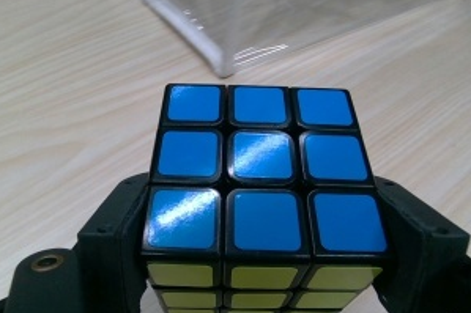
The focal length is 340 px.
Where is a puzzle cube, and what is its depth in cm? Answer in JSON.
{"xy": [265, 250], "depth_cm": 6.7}
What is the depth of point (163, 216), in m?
0.07
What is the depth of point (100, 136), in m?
0.18
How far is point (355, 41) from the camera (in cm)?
24.0
